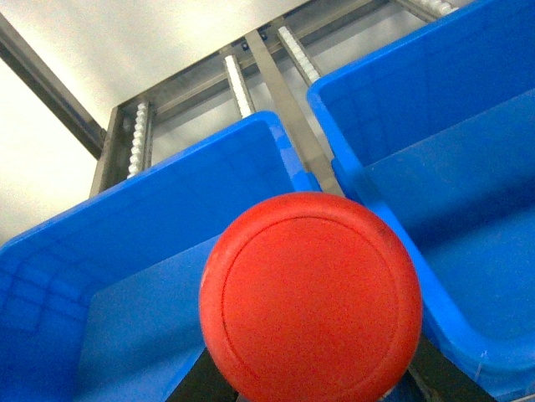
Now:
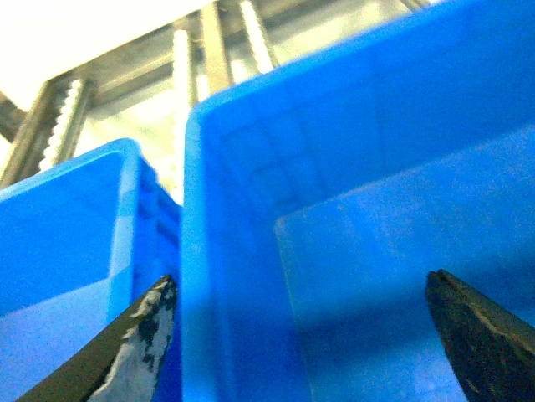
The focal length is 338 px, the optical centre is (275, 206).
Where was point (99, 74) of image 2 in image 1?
[159, 97]
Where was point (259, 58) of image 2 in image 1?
[304, 67]
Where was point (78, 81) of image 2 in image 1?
[143, 104]
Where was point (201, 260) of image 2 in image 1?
[350, 159]
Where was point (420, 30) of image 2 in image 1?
[456, 24]
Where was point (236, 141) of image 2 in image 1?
[334, 109]
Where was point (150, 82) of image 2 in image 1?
[202, 100]
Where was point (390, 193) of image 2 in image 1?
[436, 145]
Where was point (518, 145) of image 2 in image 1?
[527, 101]
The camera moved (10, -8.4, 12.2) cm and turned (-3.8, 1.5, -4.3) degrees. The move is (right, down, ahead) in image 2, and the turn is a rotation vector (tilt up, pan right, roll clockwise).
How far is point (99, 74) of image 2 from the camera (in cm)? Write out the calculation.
In image 1: (159, 97)
Lens distortion: small
Corrected for the turn = (159, 97) rotated by (3.8, -1.5, 4.3) degrees = (156, 61)
Parallax in x = 156 − 99 = 57 px
Pixels from centre = 156 − 275 = -119 px
Depth = (focal length × move right − pixels from centre × move ahead) / parallax = (338 × 10 − (-119) × 12.2) / 57 = (3380 − (-1451.8)) / 57 = 4831.8 / 57 = 84.8 cm
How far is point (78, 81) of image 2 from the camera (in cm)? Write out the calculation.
In image 1: (143, 104)
Lens distortion: small
Corrected for the turn = (143, 104) rotated by (3.8, -1.5, 4.3) degrees = (139, 67)
Parallax in x = 139 − 78 = 61 px
Pixels from centre = 139 − 275 = -136 px
Depth = (focal length × move right − pixels from centre × move ahead) / parallax = (338 × 10 − (-136) × 12.2) / 61 = (3380 − (-1659.2)) / 61 = 5039.2 / 61 = 82.6 cm
